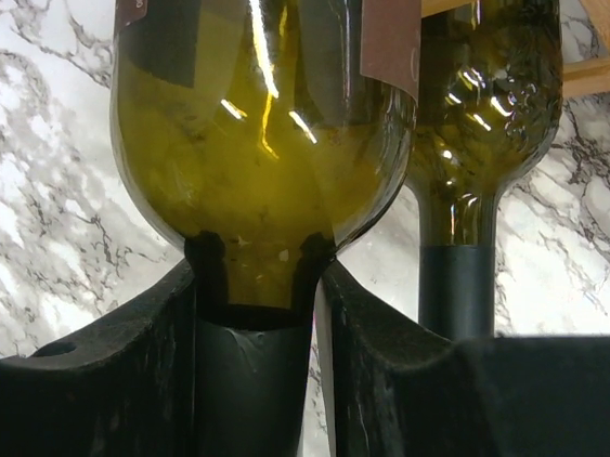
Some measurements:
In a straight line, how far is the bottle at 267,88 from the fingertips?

0.063 metres

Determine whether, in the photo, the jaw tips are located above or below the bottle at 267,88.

below

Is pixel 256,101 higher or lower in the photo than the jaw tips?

higher

